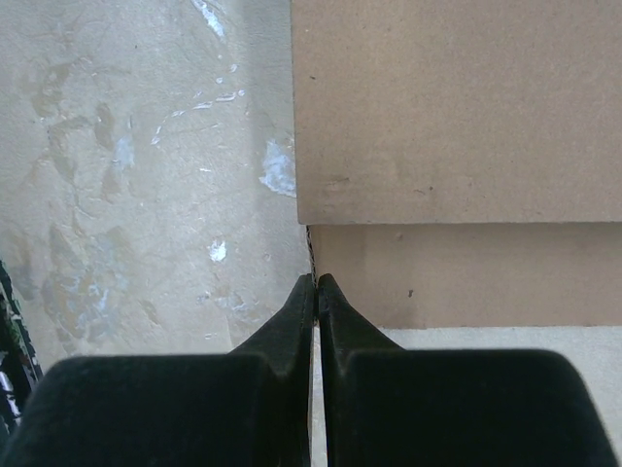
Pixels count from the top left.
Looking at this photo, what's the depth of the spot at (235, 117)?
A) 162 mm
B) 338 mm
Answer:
A
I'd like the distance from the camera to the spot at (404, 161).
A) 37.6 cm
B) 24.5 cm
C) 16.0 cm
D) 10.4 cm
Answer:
D
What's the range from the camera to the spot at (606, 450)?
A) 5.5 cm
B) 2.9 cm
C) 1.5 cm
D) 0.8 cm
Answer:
B
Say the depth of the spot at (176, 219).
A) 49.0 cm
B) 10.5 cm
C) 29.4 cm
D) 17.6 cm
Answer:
D
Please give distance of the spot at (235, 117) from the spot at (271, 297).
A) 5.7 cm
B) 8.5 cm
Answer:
B
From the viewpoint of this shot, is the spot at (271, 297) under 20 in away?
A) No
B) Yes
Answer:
B
